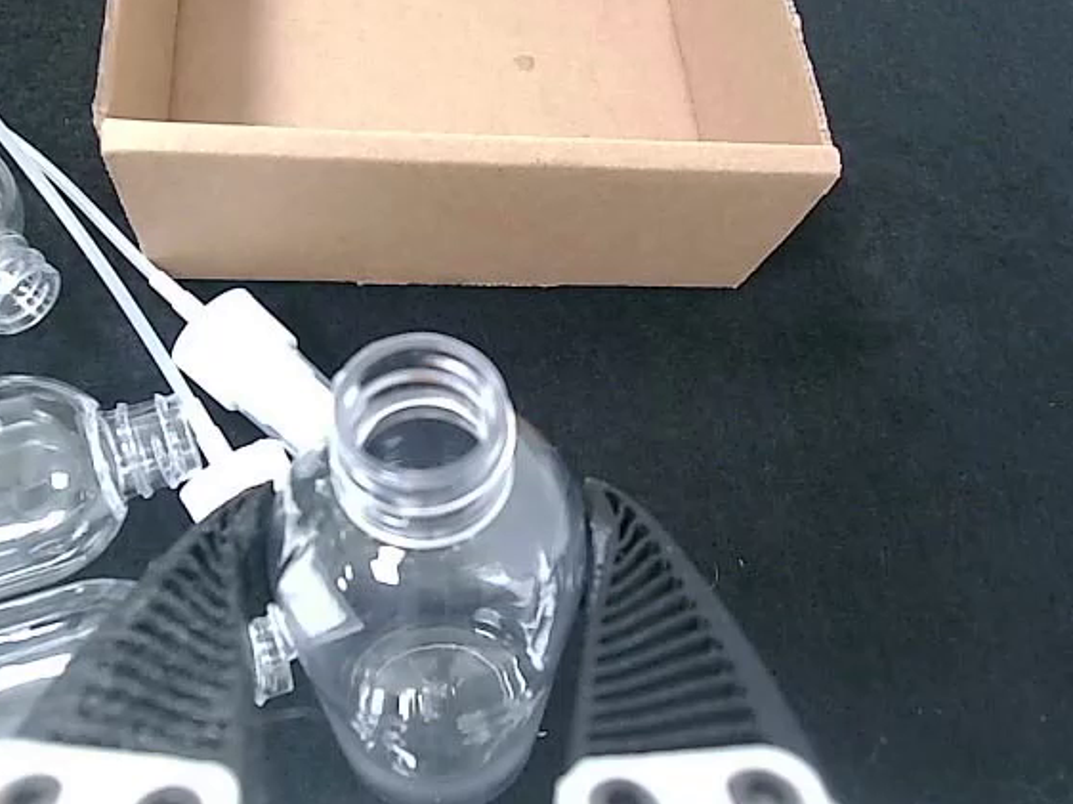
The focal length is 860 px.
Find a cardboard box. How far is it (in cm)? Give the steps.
Pixel: (468, 209)
Endpoints: (94, 104), (821, 104)
Size in the image = 821 - 94 = 727 px
Real size ≈ 14.9 cm
Distance from the camera = focal length · real size / size in the image = 860 · 14.9 / 727 = 17.6 cm
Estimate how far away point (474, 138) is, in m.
0.17
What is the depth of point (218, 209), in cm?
17.8
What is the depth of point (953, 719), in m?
0.19
